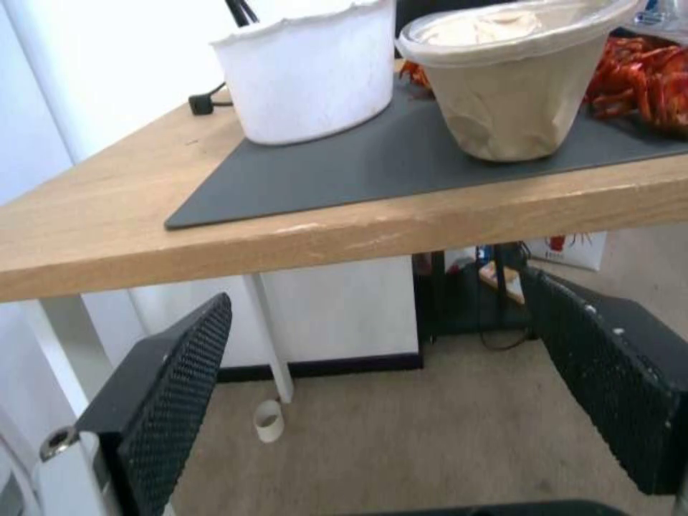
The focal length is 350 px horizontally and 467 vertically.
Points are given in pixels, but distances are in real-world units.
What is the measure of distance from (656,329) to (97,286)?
0.318 meters

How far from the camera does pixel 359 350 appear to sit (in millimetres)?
1146

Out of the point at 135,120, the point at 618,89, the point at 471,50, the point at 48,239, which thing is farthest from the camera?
the point at 135,120

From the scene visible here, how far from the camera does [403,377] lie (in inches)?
44.23

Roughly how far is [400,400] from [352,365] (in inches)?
7.40

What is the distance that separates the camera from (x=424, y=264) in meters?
1.266

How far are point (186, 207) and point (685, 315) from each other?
1447mm

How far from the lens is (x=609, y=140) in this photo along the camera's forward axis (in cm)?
23.0

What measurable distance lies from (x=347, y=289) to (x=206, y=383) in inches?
38.24

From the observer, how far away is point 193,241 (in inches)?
9.52

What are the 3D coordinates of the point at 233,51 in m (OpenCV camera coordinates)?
(-0.106, -0.151, 0.331)

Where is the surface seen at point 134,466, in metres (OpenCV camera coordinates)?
(-0.042, 0.031, 0.069)

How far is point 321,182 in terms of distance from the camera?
0.274m

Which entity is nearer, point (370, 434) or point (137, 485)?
point (137, 485)

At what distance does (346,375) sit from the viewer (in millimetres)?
1172

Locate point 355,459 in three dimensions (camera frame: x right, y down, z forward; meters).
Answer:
(0.033, 0.412, 0.962)

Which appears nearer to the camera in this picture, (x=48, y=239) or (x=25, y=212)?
(x=48, y=239)

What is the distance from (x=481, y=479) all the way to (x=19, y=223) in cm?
96.3

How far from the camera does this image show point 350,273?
1049mm

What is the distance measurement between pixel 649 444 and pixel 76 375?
1.737 feet

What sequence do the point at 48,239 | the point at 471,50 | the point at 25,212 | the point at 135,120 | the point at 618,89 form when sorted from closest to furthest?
the point at 471,50
the point at 618,89
the point at 48,239
the point at 25,212
the point at 135,120

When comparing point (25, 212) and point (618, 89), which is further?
point (25, 212)

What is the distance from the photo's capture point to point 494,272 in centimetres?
126.9
